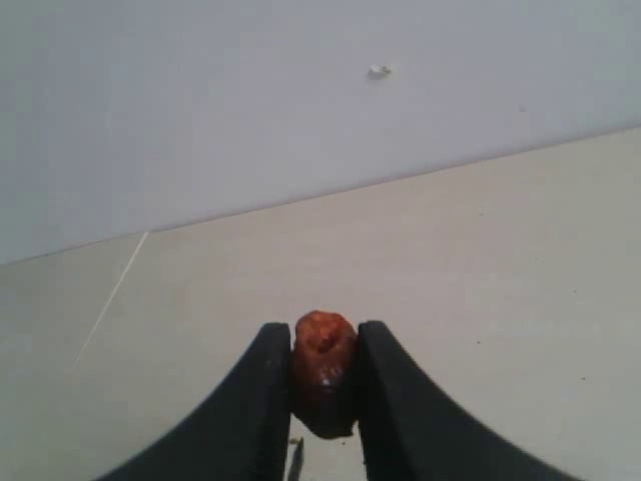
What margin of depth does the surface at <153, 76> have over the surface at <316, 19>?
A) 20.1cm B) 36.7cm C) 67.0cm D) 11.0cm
D
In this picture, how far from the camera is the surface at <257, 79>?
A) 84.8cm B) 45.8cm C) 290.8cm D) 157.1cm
B
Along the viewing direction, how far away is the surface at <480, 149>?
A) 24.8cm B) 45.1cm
B
